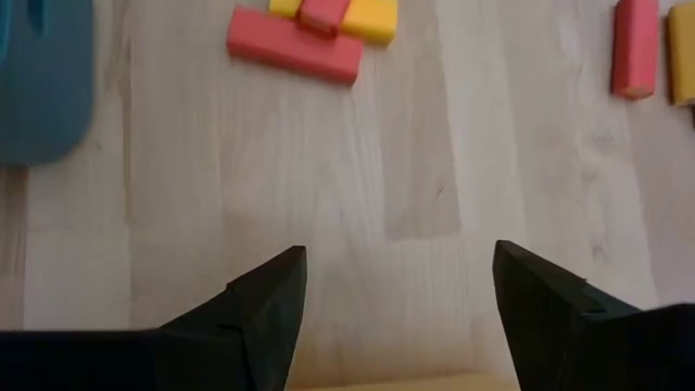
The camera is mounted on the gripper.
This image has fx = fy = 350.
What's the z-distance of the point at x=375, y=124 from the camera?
21.4 cm from the camera.

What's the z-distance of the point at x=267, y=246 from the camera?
19.3 cm from the camera.

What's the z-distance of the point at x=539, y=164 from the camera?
23.2 cm from the camera.

